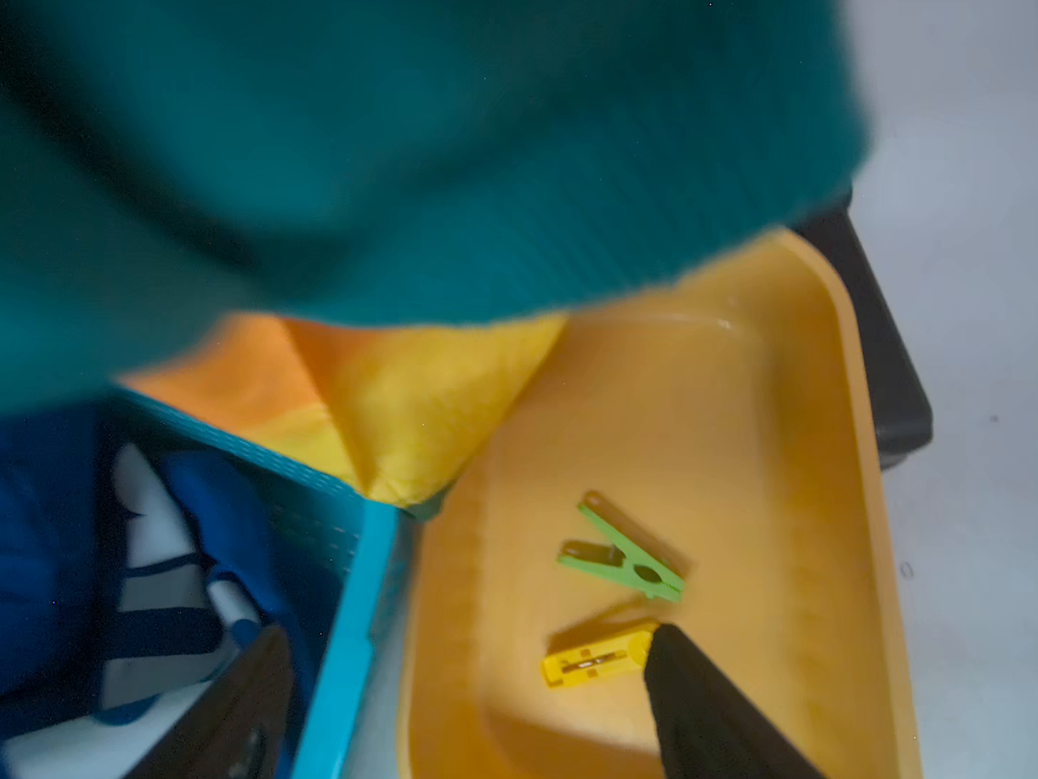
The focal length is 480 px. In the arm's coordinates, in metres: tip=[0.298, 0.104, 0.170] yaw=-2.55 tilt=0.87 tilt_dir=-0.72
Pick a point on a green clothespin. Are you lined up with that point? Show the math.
Green clothespin: pixel (623, 557)
Spot straight below the gripper: (562, 611)
Offset right in the picture ≈ 0.031 m
Offset up in the picture ≈ 0.023 m
Picture right, in the arm's axes = (cos(yaw), sin(yaw)) = (cos(-2.55), sin(-2.55)) = (-0.830, -0.558)
Picture up, in the arm's axes = (-sin(yaw), cos(yaw)) = (0.558, -0.830)
Move = offset right × picture right + offset up × picture up = 0.031 × (-0.830, -0.558) + 0.023 × (0.558, -0.830) = (-0.013, -0.036) m
New position = tip + move = (0.298, 0.104) + (-0.013, -0.036) = (0.285, 0.068) m
Distance to move = √((-0.013)² + (-0.036)²) = 0.038 m
Lined up (within 0.02 m)? 0.038 ≥ 0.02, so no
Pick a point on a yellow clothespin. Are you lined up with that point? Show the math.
Yellow clothespin: pixel (593, 663)
Spot straight below the gripper: (562, 611)
Offset right in the picture ≈ 0.013 m
Offset up in the picture ≈ -0.020 m
Picture right, in the arm's axes = (cos(yaw), sin(yaw)) = (cos(-2.55), sin(-2.55)) = (-0.830, -0.558)
Picture up, in the arm's axes = (-sin(yaw), cos(yaw)) = (0.558, -0.830)
Move = offset right × picture right + offset up × picture up = 0.013 × (-0.830, -0.558) + (-0.020) × (0.558, -0.830) = (-0.022, 0.009) m
New position = tip + move = (0.298, 0.104) + (-0.022, 0.009) = (0.276, 0.113) m
Distance to move = √((-0.022)² + 0.009²) = 0.024 m
Lined up (within 0.02 m)? 0.024 ≥ 0.02, so no
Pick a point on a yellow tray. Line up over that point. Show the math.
Yellow tray: pixel (767, 412)
Spot straight below the gripper: (562, 611)
Offset right in the picture ≈ 0.104 m
Offset up in the picture ≈ 0.085 m
Picture right, in the arm's axes = (cos(yaw), sin(yaw)) = (cos(-2.55), sin(-2.55)) = (-0.830, -0.558)
Picture up, in the arm's axes = (-sin(yaw), cos(yaw)) = (0.558, -0.830)
Move = offset right × picture right + offset up × picture up = 0.104 × (-0.830, -0.558) + 0.085 × (0.558, -0.830) = (-0.039, -0.129) m
New position = tip + move = (0.298, 0.104) + (-0.039, -0.129) = (0.259, -0.025) m
Distance to move = √((-0.039)² + (-0.129)²) = 0.135 m
Lined up to begin with (within 0.02 m)? 0.135 ≥ 0.02, so no
